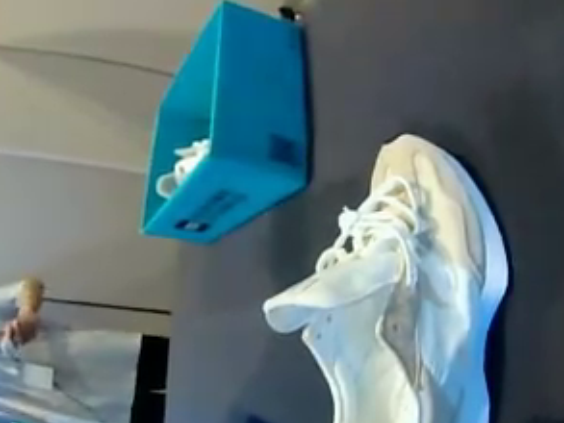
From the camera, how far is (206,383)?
695mm

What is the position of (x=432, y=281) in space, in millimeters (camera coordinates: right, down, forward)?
(99, 41, 252)

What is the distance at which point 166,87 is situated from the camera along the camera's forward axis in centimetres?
226.5

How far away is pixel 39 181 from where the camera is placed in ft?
5.463

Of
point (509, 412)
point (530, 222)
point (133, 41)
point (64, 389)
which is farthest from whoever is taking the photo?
point (133, 41)

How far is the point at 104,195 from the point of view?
5.973 ft

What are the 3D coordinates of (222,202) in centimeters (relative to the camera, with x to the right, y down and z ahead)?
(-8.9, -1.4, 60.8)

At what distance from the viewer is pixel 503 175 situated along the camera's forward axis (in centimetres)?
29.2

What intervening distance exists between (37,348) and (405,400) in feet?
3.809

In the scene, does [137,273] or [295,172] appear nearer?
[295,172]

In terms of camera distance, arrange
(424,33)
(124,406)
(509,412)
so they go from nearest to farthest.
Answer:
(509,412) → (424,33) → (124,406)

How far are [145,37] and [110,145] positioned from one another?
2.594ft

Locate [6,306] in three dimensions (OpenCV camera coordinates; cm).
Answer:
(-89.8, 27.2, 108.3)

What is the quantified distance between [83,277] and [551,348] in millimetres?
1919

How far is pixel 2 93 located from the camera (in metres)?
1.694

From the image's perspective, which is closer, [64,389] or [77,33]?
[64,389]

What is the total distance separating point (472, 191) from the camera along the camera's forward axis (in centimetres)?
28.9

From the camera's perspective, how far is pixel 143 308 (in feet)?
6.205

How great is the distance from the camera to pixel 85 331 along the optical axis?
1159 millimetres

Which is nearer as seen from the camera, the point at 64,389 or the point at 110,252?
the point at 64,389

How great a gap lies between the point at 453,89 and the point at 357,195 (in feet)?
0.533

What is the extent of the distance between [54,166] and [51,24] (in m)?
0.961

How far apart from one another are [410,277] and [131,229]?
1.829 meters
